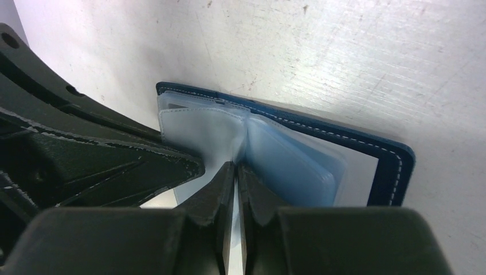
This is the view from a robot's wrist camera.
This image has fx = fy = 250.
Looking at the image, is the navy-blue bifold card holder located at x=322, y=163 situated on the gripper's left or right?
(1) right
(2) left
1

